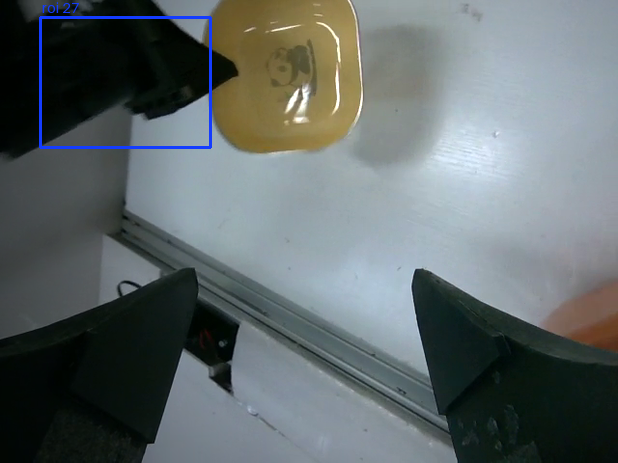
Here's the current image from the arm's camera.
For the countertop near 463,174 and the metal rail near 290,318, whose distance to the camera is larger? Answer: The metal rail lies farther out.
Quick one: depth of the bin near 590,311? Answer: Maybe 329 millimeters.
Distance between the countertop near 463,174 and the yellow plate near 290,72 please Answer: Roughly 202 millimeters in a straight line.
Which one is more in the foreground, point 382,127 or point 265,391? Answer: It's point 382,127.
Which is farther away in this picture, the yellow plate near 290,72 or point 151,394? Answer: I think the yellow plate near 290,72.
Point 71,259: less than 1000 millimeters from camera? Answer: yes
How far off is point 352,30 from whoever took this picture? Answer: I'd say 321 millimeters.
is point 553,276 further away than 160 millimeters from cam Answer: yes
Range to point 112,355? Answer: It's 90 millimeters away.
